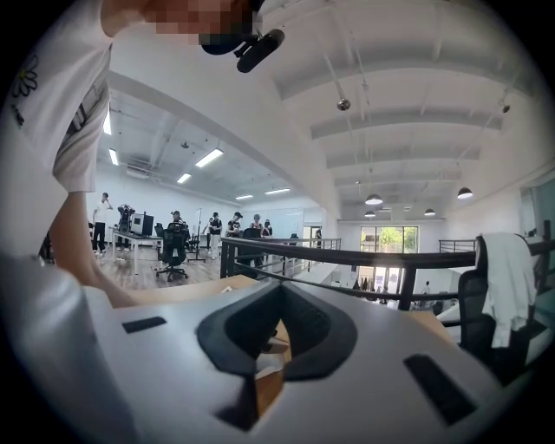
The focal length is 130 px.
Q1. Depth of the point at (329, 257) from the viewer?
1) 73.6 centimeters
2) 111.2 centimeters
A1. 1

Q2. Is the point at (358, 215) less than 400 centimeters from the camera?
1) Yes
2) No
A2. 2

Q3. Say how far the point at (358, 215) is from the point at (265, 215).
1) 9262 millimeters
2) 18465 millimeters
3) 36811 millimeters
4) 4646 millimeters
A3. 4

